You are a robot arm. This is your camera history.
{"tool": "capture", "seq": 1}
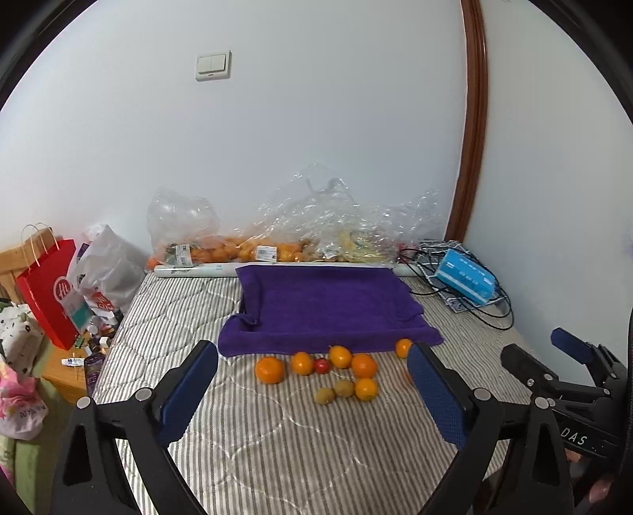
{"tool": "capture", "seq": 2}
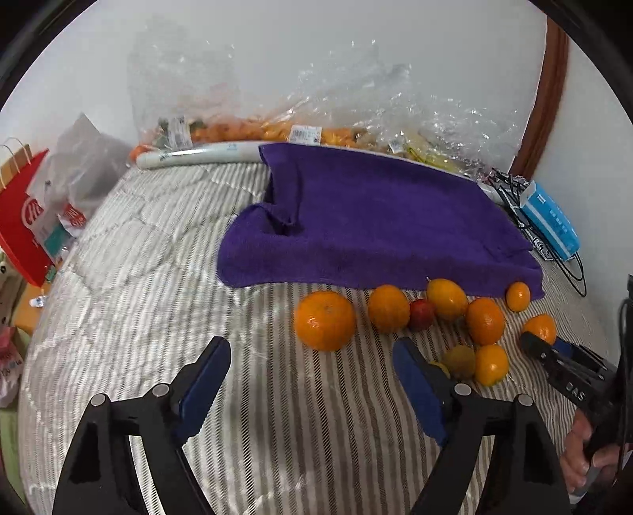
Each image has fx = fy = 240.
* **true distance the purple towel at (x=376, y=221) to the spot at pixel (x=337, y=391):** 18.4cm
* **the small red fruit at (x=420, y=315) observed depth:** 17.0cm
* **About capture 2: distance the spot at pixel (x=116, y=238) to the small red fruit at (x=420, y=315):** 31.8cm
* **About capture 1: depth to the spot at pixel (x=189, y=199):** 40.5cm
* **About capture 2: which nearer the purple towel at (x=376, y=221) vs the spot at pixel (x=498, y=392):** the spot at pixel (x=498, y=392)
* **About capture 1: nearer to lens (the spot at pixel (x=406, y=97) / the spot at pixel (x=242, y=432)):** the spot at pixel (x=242, y=432)
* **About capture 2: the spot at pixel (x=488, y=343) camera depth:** 15.6cm
